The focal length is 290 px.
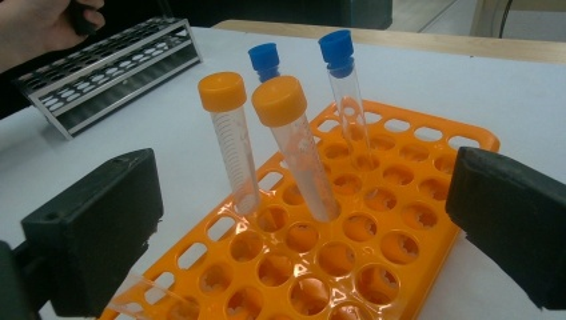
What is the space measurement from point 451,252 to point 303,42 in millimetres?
402

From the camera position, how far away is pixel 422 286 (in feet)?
0.421

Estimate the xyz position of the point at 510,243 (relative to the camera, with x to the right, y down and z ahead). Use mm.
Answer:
(53, 19, 67)

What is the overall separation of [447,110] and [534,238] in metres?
0.256

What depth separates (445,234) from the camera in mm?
143

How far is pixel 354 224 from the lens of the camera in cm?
16.2

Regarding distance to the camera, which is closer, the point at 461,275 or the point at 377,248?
the point at 377,248

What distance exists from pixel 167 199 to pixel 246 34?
1.366ft

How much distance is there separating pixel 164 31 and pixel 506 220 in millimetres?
492

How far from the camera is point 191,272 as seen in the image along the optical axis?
6.15 inches

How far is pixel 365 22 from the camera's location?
1.743 metres

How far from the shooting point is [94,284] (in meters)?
0.062

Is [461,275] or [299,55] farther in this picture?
[299,55]

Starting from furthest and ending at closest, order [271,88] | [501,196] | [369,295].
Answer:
[369,295]
[271,88]
[501,196]

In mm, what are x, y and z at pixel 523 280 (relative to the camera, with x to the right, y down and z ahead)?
(55, 27, 65)

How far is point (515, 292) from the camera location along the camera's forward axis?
16.2 cm

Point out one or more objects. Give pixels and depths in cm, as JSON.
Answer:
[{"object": "metal rack", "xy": [107, 71], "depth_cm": 42.0}, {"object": "orange rack", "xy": [401, 246], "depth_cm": 14.9}]

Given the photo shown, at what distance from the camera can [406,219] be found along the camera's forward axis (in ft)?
0.513
